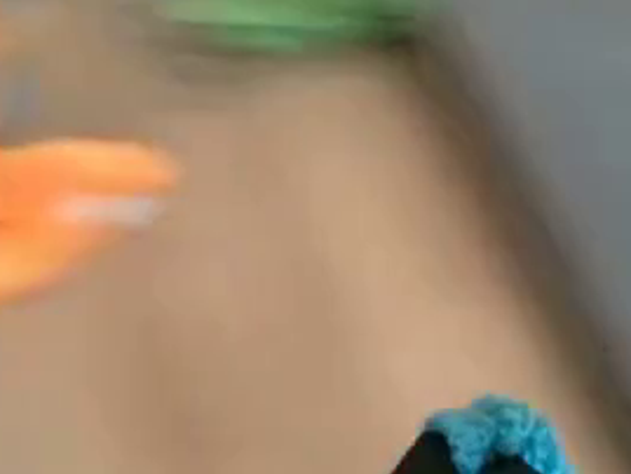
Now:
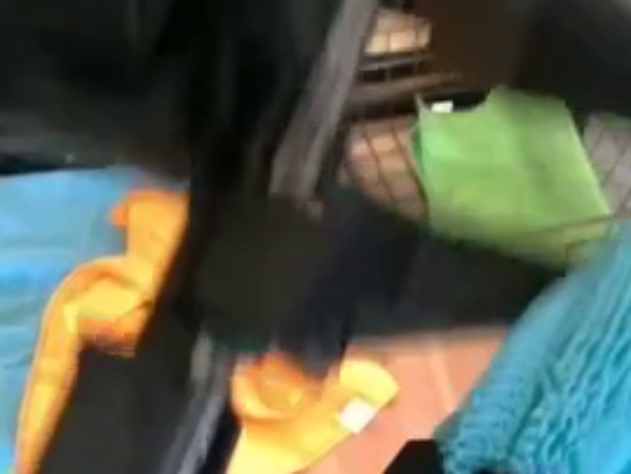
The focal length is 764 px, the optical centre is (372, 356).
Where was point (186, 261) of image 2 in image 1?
moved
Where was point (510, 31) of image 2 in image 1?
out of view
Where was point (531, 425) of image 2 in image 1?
moved
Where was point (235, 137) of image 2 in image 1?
moved
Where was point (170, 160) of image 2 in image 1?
moved
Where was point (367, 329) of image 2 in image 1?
moved
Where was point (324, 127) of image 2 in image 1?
moved
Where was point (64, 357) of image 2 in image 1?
out of view
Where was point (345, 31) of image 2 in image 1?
out of view
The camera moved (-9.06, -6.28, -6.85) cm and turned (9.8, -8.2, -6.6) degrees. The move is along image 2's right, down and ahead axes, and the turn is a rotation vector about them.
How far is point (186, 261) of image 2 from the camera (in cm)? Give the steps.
In image 1: it moved, so can't triangulate
Depth ≈ 11.7 cm
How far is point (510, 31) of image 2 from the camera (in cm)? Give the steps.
In image 1: out of view, so can't triangulate
Depth ≈ 14.4 cm
